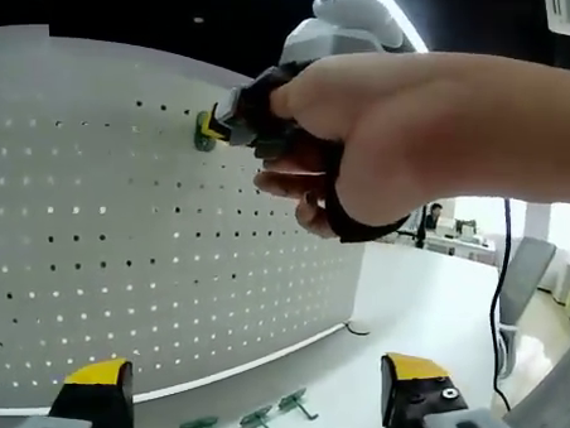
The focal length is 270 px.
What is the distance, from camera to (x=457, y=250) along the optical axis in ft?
10.60

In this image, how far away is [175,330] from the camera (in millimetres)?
263

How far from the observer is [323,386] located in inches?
12.69

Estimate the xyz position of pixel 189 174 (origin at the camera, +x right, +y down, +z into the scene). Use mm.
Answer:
(-96, -41, 257)

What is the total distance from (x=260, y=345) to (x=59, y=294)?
28.4 centimetres

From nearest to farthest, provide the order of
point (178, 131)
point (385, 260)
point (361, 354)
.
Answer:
point (178, 131)
point (361, 354)
point (385, 260)

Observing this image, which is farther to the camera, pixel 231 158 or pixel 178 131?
pixel 231 158

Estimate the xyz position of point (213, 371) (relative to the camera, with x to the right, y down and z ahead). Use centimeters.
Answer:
(-9.3, 21.3, 30.7)

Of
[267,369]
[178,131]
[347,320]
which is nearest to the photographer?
[178,131]

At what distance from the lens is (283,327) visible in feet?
1.28

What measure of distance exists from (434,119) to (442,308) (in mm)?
778

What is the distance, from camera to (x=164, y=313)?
252 millimetres

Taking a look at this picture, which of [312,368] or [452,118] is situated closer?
[452,118]

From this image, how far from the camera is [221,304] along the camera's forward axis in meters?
0.30

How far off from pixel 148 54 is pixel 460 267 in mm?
3339

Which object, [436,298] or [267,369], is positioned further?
[436,298]

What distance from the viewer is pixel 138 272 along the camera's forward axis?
22.8 centimetres

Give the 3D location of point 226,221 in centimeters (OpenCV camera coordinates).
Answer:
(-6.6, 0.8, 29.6)

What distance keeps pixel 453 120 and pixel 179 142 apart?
239 mm

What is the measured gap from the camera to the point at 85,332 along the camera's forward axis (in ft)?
0.62

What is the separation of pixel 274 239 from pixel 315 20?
0.870 ft

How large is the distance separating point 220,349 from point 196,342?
4.1cm

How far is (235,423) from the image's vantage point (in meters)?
0.23
